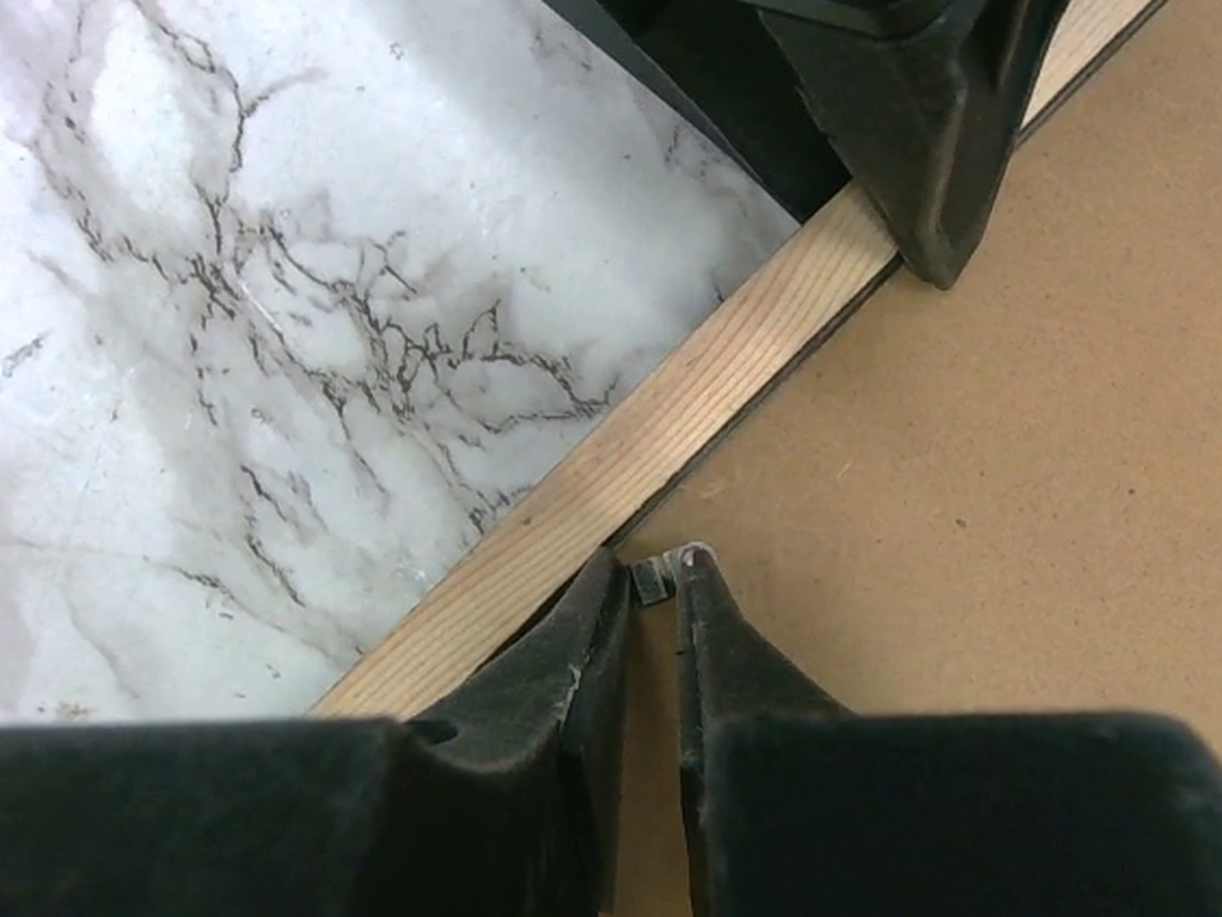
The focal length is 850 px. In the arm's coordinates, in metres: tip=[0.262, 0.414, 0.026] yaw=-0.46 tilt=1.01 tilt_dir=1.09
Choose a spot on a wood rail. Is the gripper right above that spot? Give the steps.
Wood rail: pixel (629, 445)
Going straight down, the gripper lands at: (667, 573)
Gap right in the image: about -0.007 m
Gap up in the image: about 0.022 m
Image right, in the arm's axes = (cos(yaw), sin(yaw)) = (cos(-0.46), sin(-0.46)) = (0.896, -0.444)
Image up, in the arm's axes = (-sin(yaw), cos(yaw)) = (0.444, 0.896)
Move = gap right * image right + gap up * image up = -0.007 * (0.896, -0.444) + 0.022 * (0.444, 0.896) = (0.003, 0.023) m
Target = tip + move = (0.262, 0.414) + (0.003, 0.023) = (0.265, 0.437) m
Length of the move = sqrt(0.003^2 + 0.023^2) = 0.023 m
Lined up (within 0.02 m)? 0.023 >= 0.02, so no
